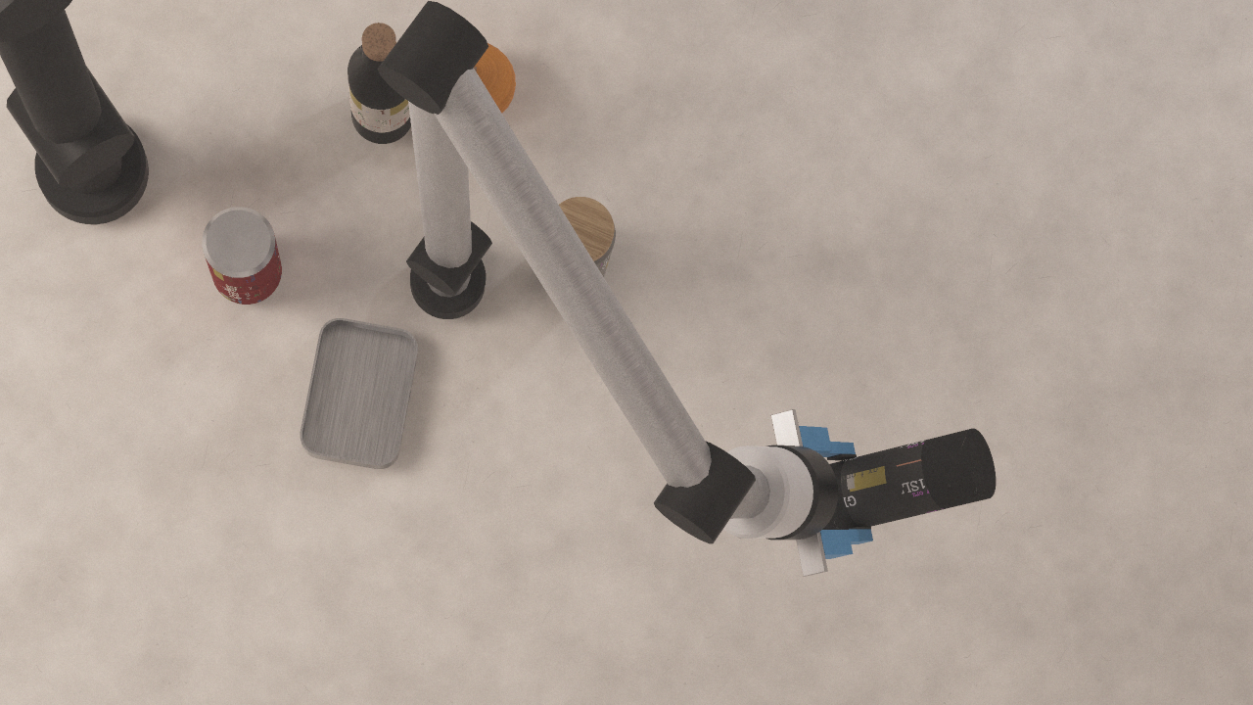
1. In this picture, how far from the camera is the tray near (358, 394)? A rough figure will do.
2.5 metres
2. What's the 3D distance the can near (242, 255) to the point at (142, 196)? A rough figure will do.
0.2 metres
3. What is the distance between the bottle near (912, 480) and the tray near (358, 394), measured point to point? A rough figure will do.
0.6 metres
